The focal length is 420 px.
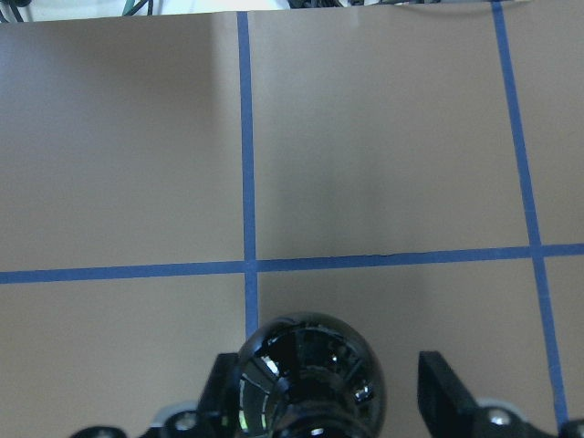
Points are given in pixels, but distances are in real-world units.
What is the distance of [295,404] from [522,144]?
13.14 inches

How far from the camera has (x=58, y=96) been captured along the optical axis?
14.89 inches

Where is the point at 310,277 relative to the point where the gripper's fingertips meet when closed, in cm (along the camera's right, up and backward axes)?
(0.0, 0.9, -18.9)

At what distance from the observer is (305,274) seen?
350 mm

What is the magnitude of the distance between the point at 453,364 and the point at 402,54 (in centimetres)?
27.5

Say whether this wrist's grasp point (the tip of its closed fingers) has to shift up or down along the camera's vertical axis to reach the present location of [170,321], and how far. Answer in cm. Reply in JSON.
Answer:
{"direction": "down", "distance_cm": 2.5}

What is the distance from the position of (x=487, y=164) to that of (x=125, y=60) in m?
0.339

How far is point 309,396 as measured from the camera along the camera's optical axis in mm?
147

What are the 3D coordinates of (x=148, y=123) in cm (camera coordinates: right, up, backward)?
(-13.1, 8.4, -37.4)

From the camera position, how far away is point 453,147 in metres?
0.373

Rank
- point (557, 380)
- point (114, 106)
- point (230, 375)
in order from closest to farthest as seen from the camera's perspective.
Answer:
point (230, 375) < point (557, 380) < point (114, 106)

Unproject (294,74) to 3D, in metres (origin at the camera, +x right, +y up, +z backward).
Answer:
(-0.002, 0.131, -0.385)

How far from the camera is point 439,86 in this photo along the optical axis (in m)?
0.384

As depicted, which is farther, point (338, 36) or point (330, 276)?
point (338, 36)

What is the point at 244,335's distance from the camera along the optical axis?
0.340m

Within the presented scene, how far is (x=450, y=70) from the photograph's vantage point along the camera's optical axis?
38.7 cm

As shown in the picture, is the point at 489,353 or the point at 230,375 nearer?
the point at 230,375

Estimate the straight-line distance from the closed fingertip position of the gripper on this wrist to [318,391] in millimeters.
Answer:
11

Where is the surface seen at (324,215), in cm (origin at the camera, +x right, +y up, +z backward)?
(2.4, 0.2, -36.0)

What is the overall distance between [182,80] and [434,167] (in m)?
0.239

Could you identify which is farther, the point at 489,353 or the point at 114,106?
the point at 114,106

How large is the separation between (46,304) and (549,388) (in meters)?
0.411

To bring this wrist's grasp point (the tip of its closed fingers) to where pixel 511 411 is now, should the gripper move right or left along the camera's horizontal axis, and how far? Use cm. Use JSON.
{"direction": "right", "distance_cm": 4.5}

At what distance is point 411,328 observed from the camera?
0.342 metres

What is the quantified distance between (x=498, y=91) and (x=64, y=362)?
0.437 meters

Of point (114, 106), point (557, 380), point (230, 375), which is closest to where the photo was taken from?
point (230, 375)

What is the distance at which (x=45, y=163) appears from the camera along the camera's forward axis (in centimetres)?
36.6
